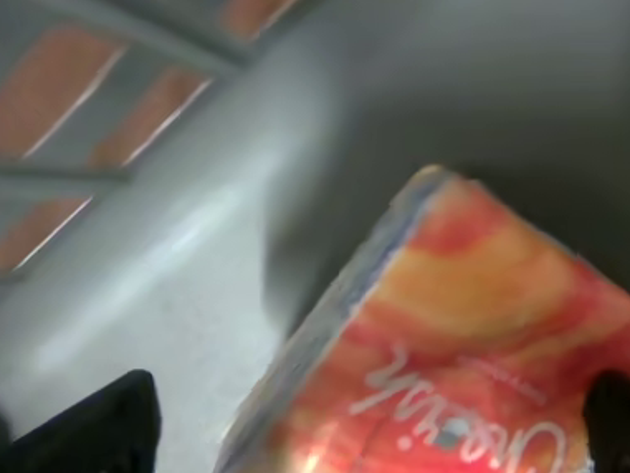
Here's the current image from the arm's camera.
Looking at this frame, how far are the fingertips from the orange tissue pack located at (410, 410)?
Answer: 14 mm
